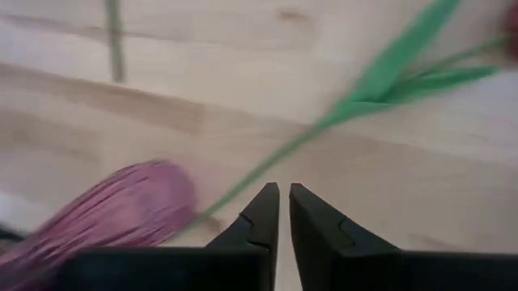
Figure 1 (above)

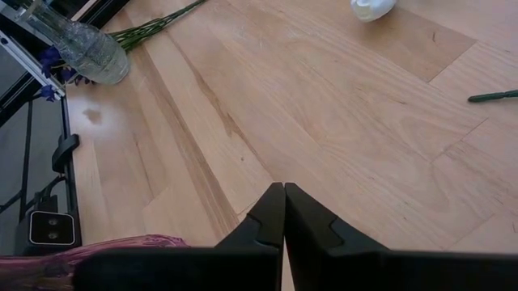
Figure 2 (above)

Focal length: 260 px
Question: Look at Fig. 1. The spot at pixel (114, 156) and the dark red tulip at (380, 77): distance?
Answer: 0.231m

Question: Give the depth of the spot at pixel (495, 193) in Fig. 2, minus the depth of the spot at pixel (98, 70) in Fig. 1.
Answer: -0.072m

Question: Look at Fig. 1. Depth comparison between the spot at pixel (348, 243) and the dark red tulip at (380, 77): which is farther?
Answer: the dark red tulip at (380, 77)

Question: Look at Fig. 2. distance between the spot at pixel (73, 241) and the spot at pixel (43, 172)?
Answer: 0.184m

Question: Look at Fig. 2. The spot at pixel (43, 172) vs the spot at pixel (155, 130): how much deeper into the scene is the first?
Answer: 0.083m

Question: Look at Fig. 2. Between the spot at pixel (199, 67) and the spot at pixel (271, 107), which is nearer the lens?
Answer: the spot at pixel (271, 107)

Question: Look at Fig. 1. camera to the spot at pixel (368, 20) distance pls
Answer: 0.169m

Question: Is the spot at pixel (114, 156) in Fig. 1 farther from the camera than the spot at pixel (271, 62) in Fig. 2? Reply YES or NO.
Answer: NO

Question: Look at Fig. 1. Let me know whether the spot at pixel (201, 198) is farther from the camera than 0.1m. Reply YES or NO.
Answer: YES

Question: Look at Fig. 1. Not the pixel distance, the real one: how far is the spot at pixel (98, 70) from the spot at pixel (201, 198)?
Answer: 0.145m

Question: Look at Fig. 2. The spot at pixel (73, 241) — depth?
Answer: 0.297m

